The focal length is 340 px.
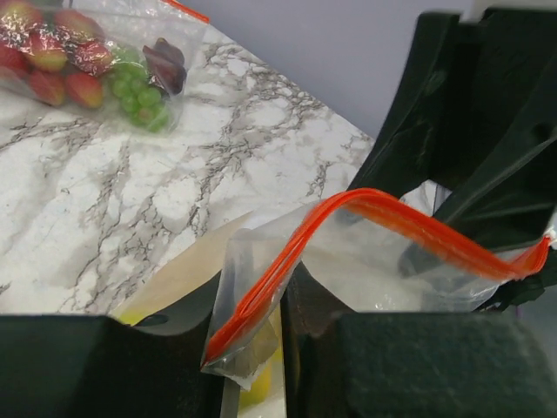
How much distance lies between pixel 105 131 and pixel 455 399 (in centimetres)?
44.7

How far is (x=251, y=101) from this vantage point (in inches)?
22.11

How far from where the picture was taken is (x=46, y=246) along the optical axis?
29.8 centimetres

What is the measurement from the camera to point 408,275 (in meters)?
0.165

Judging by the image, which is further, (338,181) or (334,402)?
(338,181)

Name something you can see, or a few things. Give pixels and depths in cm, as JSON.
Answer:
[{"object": "orange zip strip", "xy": [409, 222], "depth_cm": 13.7}]

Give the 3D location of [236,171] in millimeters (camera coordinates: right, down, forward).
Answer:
(-60, -56, 453)

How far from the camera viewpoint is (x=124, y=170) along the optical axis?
0.379 m

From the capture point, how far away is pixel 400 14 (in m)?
0.558

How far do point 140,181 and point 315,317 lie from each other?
35.2 cm

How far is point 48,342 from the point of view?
0.105 ft

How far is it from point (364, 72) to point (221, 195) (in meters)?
0.393

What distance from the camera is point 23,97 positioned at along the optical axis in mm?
378

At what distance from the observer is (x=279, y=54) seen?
0.669 meters

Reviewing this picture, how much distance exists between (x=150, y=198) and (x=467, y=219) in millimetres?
317

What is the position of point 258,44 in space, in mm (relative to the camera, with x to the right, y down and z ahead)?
(-47, -335, 675)

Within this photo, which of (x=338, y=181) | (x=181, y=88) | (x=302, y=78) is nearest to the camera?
(x=181, y=88)

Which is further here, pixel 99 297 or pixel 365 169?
pixel 99 297
